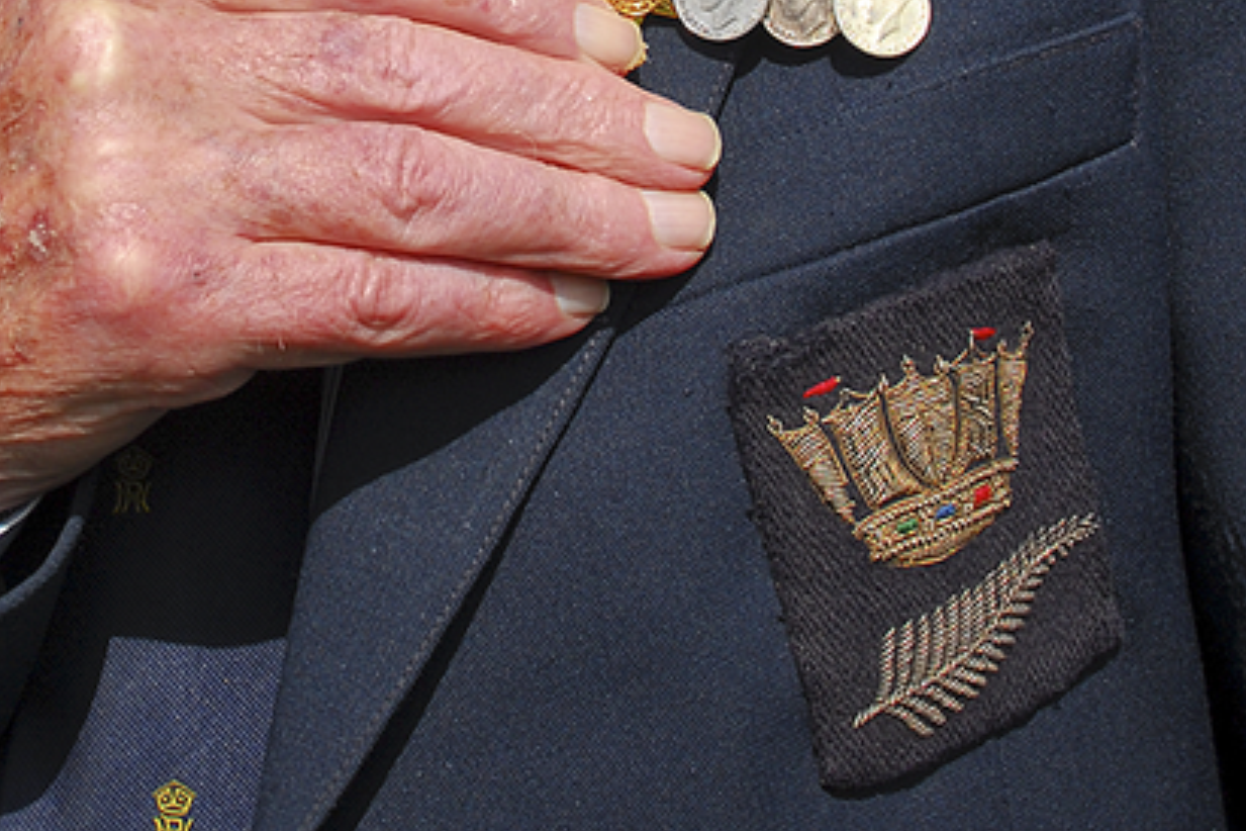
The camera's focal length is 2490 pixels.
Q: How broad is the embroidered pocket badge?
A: ~61 mm
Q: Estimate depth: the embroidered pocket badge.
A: ~447 mm
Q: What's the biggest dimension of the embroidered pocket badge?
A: ~86 mm
